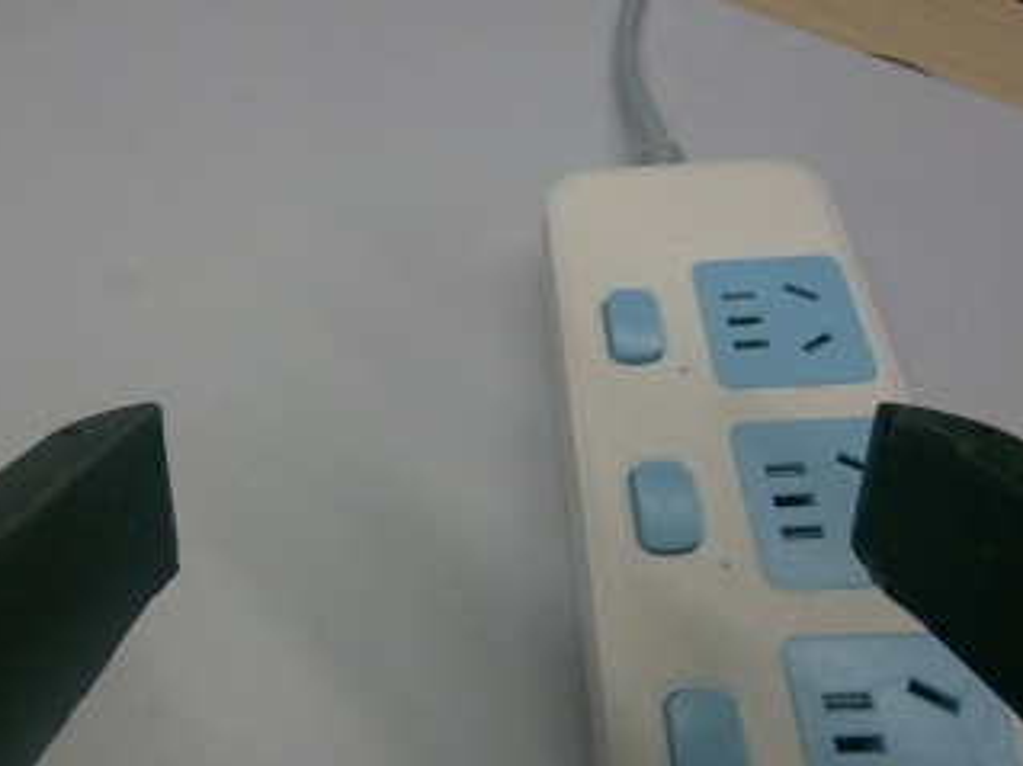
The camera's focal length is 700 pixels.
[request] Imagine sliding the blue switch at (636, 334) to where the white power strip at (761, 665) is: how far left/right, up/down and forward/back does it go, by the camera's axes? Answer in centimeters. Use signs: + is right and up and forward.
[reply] 1.3, -6.0, -3.2
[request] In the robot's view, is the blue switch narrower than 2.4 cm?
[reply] yes
